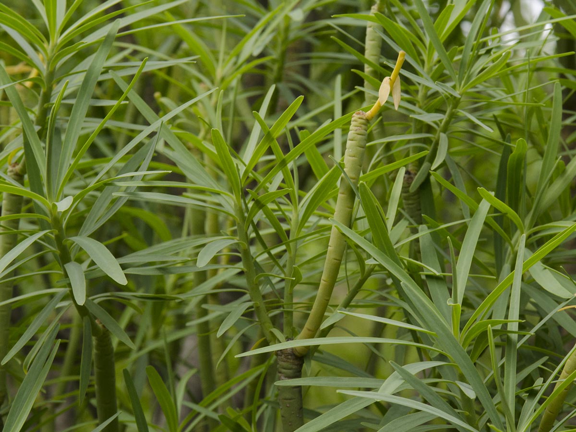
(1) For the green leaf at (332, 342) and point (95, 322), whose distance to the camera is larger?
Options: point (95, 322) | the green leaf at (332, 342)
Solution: point (95, 322)
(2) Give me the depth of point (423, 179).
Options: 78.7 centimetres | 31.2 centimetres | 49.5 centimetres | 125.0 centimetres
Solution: 49.5 centimetres
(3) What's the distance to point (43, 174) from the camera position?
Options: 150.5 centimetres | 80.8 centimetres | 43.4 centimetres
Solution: 43.4 centimetres
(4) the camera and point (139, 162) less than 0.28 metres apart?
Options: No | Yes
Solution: No
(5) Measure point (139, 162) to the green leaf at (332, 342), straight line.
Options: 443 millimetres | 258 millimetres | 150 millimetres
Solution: 150 millimetres
